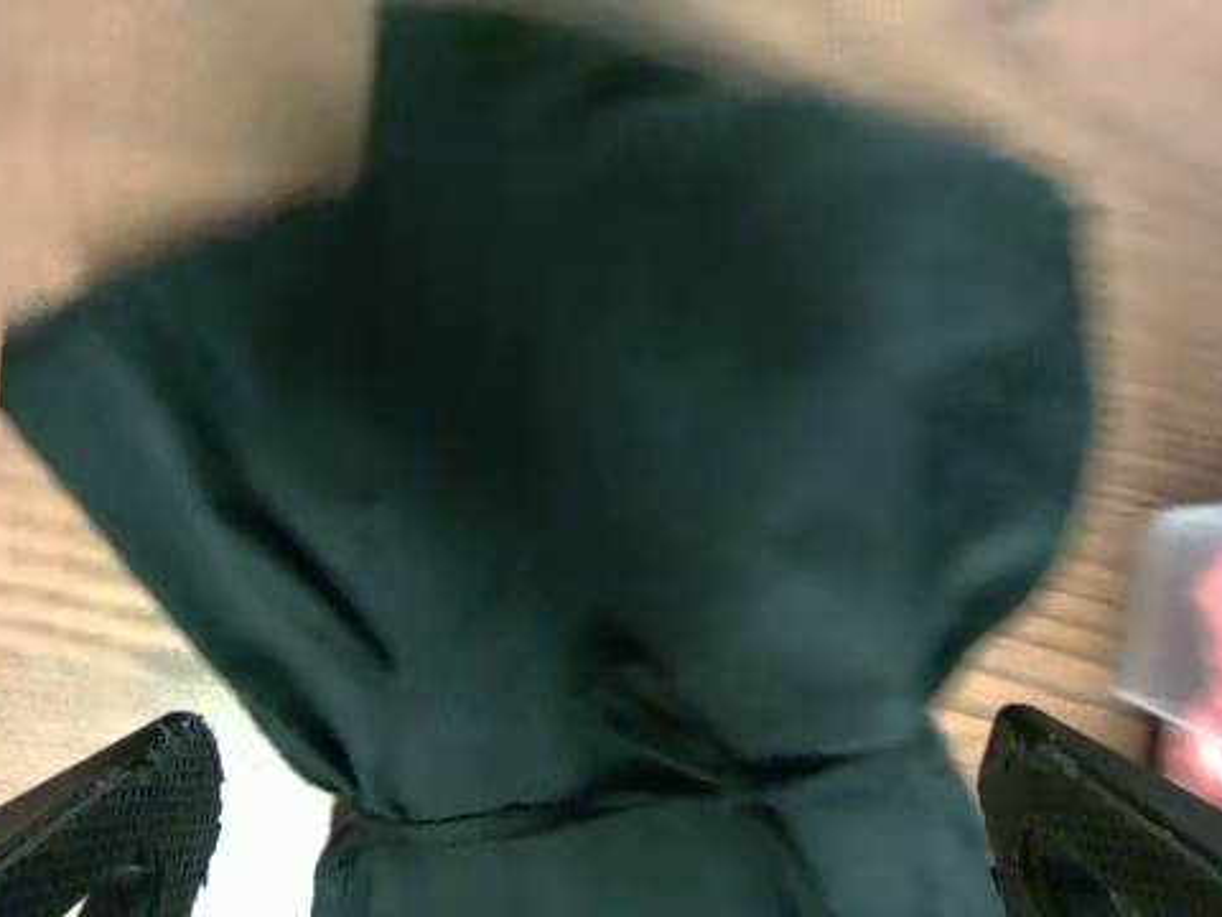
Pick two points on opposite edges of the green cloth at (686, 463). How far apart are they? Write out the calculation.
Actual span ≈ 25.8 cm
Edges: (52, 463), (1078, 463)
Apparent span = 1078 − 52 = 1026 px
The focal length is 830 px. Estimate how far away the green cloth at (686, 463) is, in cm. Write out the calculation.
Depth = focal length × actual span ÷ apparent span = 830 × 25.8 ÷ 1026 = 20.9 cm
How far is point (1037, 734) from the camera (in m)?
0.081
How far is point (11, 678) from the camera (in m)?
0.222
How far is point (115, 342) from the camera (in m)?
0.182
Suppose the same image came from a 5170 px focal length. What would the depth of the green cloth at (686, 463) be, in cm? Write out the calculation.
Depth = focal length × actual span ÷ apparent span = 5170 × 25.8 ÷ 1026 = 130.0 cm
